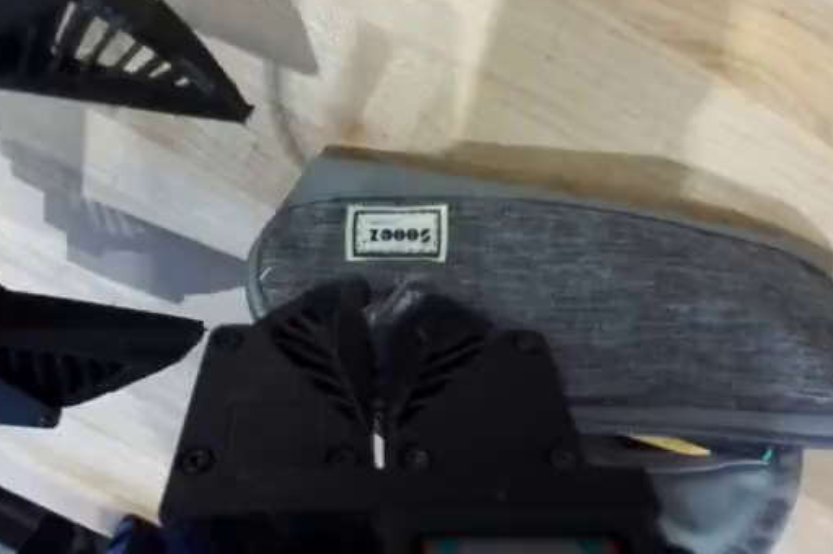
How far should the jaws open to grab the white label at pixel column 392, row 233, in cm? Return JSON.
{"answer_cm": 2.0}
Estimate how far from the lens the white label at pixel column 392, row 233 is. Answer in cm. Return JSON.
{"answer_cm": 21.9}
